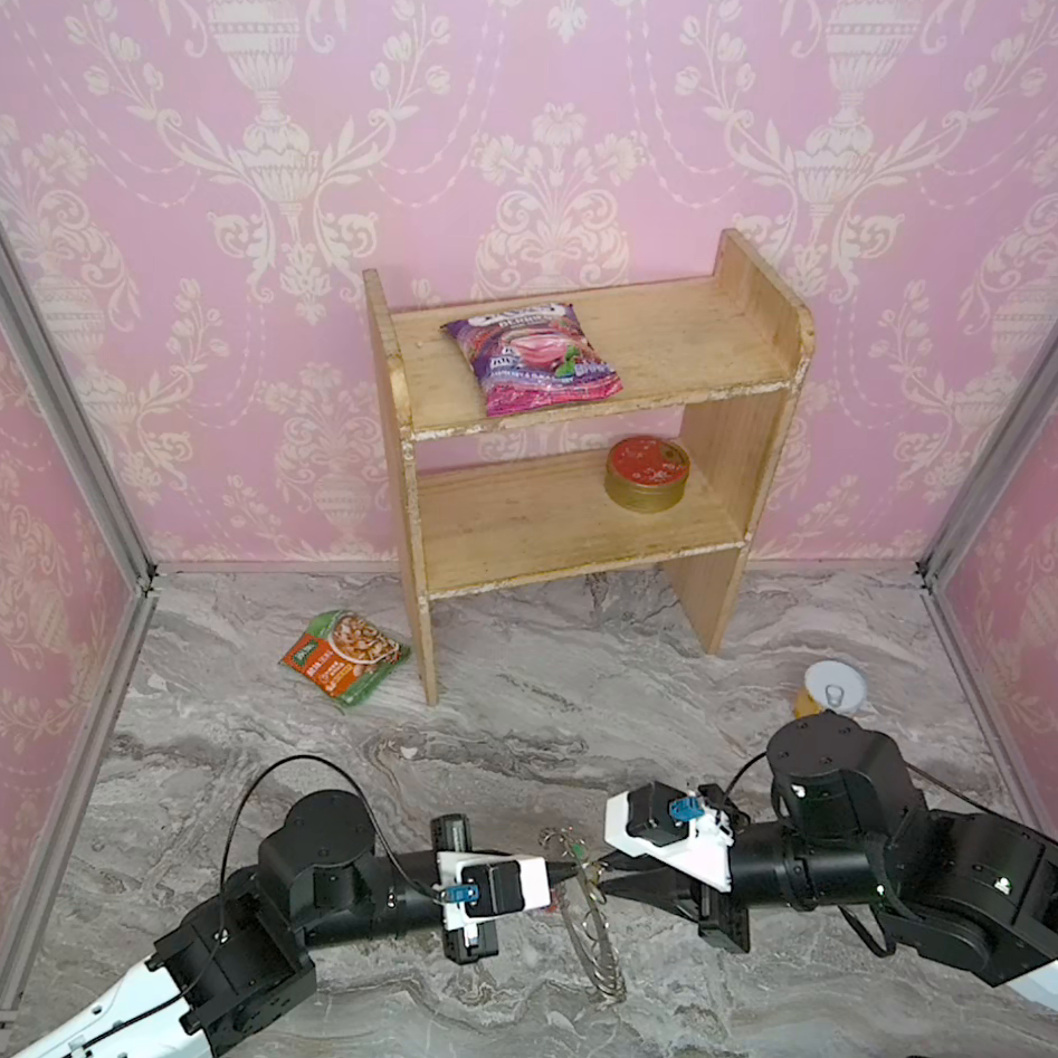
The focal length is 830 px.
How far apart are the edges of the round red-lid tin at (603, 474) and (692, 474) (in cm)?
10.5
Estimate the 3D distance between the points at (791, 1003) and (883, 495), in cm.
72.1
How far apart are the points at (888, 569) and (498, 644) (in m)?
0.615
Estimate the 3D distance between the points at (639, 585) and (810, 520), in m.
0.268
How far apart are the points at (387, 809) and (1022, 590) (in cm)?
86.6
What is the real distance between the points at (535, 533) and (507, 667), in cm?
21.5
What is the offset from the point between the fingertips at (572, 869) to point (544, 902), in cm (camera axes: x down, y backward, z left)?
-0.9, 10.7, 2.7
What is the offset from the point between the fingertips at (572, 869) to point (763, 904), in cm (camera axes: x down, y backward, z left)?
0.1, 8.1, -11.8
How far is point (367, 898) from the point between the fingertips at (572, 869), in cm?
15.9
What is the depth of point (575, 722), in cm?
105.9
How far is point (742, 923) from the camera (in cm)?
57.0
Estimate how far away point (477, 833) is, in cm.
96.2
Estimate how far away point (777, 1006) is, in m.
0.835
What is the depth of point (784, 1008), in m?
0.835
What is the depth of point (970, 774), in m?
1.009
